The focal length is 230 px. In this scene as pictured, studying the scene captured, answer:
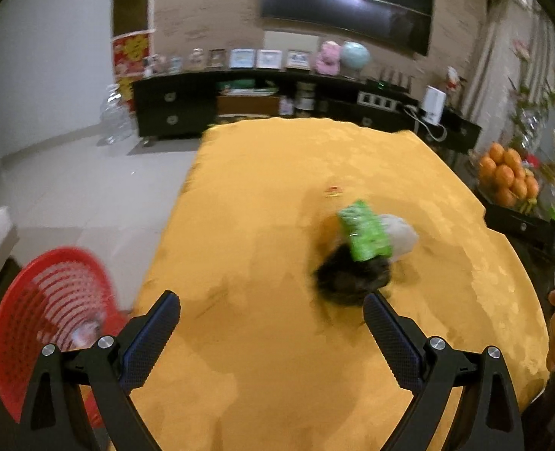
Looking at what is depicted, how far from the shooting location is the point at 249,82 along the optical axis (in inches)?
45.04

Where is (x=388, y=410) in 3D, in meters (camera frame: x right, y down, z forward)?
(0.083, 0.136, 0.118)

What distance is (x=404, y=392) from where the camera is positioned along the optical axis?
0.421 ft

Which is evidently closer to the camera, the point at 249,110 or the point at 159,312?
the point at 159,312

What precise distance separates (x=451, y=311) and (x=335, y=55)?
4.215 ft

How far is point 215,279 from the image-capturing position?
19.5 cm

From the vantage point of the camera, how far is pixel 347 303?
173mm

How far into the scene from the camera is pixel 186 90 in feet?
3.432

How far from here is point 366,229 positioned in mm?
186

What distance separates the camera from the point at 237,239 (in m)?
0.232

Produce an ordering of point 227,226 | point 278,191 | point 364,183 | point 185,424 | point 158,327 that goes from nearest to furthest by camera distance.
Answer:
point 158,327, point 185,424, point 227,226, point 278,191, point 364,183

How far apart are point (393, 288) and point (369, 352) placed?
74 millimetres

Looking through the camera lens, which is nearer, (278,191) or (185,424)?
(185,424)

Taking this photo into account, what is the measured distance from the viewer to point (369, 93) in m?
1.091

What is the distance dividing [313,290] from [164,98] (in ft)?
4.310

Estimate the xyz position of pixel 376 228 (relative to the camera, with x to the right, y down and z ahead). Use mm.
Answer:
(86, 3, 191)

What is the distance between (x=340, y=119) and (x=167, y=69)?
1039 millimetres

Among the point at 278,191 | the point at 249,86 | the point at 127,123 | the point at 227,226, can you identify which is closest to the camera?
the point at 227,226

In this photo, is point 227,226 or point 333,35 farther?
point 333,35

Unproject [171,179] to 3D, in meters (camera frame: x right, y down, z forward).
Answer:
(-0.492, -0.215, 0.999)

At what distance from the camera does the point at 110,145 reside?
51.12 inches

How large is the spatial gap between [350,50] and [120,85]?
1616 mm

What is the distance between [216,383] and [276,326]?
0.063 meters
